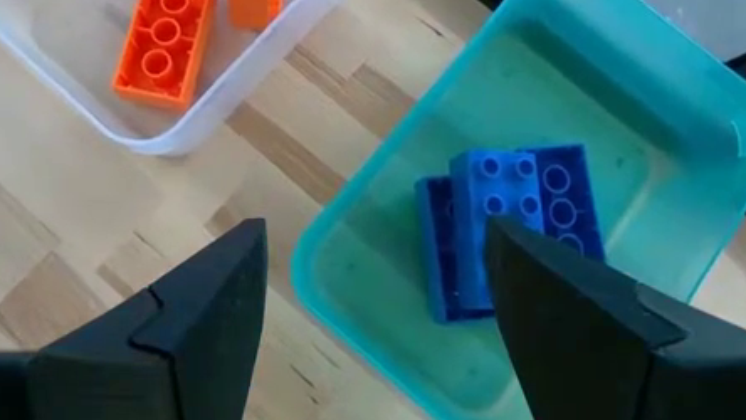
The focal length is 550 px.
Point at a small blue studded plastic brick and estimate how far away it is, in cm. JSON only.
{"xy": [573, 227], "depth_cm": 24.6}
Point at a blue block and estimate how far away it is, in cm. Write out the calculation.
Position in the image: (430, 187)
Edges: (419, 179), (465, 320)
Size in the image = sqrt((465 - 419)^2 + (320 - 179)^2) = 148 px
Real size ≈ 6.4 cm
Distance = focal length * real size / size in the image = 550 * 6.4 / 148 = 23.8 cm
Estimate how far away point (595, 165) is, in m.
0.28
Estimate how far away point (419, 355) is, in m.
0.25
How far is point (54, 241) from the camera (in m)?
0.25
